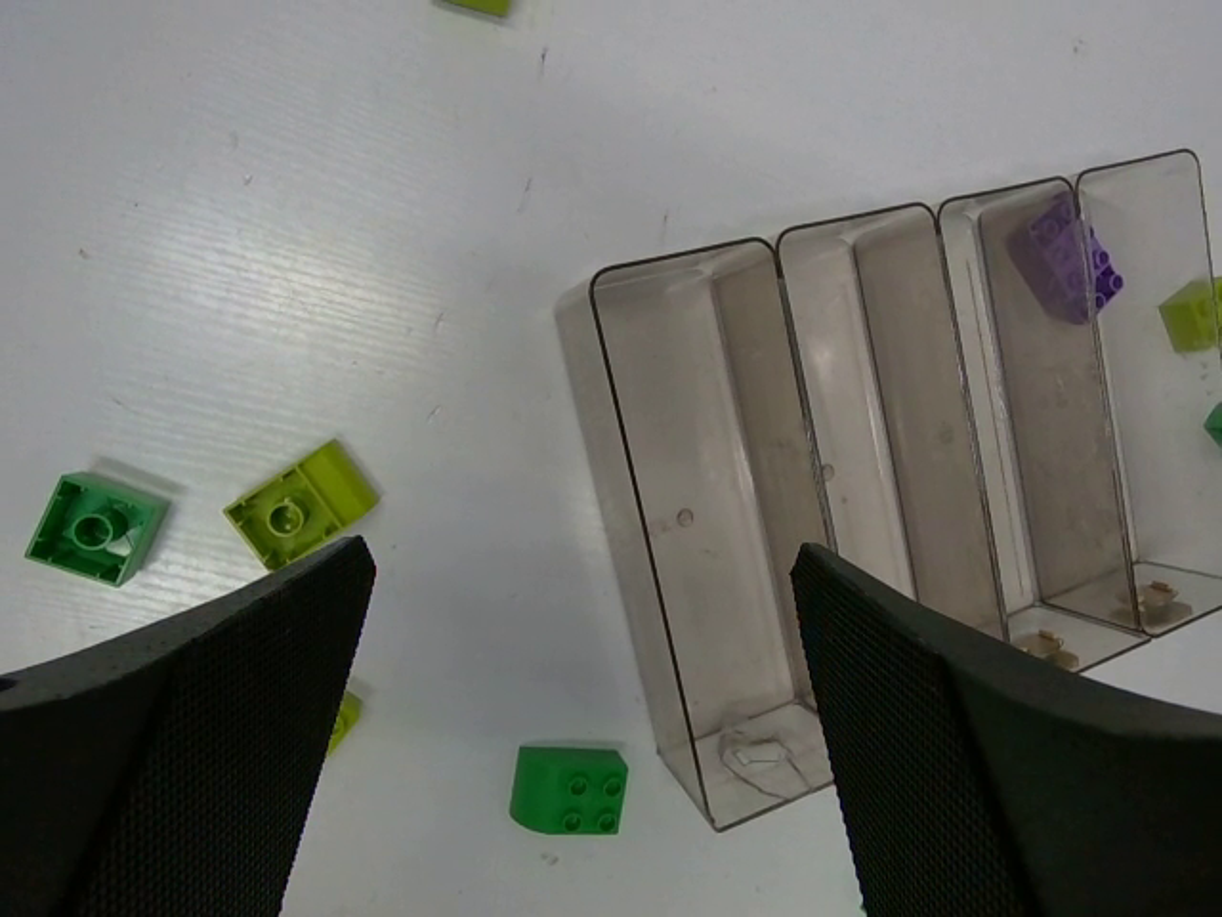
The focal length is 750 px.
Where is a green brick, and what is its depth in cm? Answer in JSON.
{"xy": [566, 788], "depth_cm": 32.4}
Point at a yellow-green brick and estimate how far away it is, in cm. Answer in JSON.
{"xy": [319, 495], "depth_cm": 28.6}
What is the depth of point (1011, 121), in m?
0.39
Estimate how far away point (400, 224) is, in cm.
30.8
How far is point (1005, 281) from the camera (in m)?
0.39
